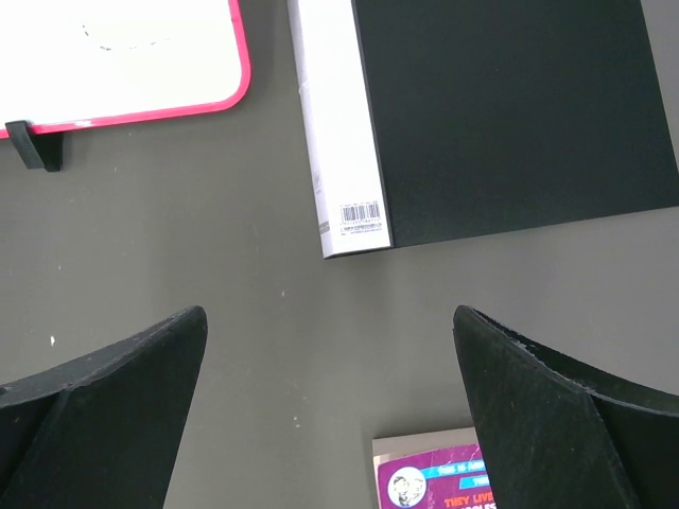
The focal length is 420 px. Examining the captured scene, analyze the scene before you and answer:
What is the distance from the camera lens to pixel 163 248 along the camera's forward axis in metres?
0.289

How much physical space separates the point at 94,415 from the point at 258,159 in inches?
9.15

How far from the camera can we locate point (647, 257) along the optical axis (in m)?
0.272

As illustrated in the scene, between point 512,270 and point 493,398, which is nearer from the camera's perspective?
point 493,398

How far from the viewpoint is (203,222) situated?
0.289m

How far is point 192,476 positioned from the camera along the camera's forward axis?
0.276 meters

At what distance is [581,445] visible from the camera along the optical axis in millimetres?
73

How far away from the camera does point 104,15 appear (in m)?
0.239

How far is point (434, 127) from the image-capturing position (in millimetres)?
274

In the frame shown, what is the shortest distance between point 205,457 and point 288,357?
0.285 feet

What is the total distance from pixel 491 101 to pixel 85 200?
292 millimetres

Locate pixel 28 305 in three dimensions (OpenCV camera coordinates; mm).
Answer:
(-220, 34, 291)

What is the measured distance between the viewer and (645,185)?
0.274 m

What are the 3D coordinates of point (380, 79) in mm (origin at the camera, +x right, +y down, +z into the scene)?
(27, -119, 275)

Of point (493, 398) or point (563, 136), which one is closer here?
point (493, 398)

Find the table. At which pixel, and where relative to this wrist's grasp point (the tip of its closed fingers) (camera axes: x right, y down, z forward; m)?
(212, 265), offset (-0.084, -0.015, 0.137)

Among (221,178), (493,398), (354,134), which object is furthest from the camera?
(221,178)

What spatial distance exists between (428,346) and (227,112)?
21.3 cm
